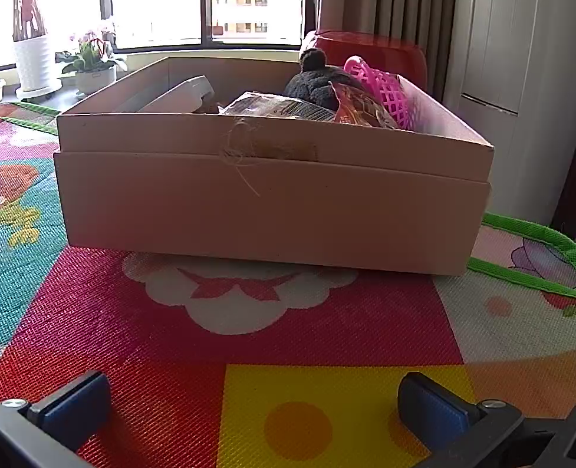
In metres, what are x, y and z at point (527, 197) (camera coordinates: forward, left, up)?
(0.916, -0.557, 0.095)

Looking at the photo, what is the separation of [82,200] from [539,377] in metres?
0.219

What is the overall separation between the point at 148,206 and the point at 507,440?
16.9cm

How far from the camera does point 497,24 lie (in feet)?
2.476

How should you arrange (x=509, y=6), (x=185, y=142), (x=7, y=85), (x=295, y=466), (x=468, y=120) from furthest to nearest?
(x=7, y=85)
(x=468, y=120)
(x=509, y=6)
(x=185, y=142)
(x=295, y=466)

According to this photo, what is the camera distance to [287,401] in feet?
0.493

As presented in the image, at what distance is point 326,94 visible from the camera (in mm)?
258

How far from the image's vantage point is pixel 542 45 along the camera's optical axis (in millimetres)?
722

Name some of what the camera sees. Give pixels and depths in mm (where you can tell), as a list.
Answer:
- cardboard box (272, 206): 192 mm
- pink mesh basket (384, 96)
- dark plush toy (316, 82): 274 mm

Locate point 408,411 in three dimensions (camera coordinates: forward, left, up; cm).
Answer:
(12.7, -3.9, -5.5)

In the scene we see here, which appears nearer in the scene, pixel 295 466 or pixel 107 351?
pixel 295 466

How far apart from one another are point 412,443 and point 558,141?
3.138 feet

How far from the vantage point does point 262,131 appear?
0.177 metres

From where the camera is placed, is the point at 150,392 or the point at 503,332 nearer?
the point at 150,392

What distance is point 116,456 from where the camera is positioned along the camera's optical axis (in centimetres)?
12.4

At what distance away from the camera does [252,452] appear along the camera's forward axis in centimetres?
13.1

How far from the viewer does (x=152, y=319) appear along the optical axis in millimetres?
180

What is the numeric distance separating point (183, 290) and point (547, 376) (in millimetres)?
168
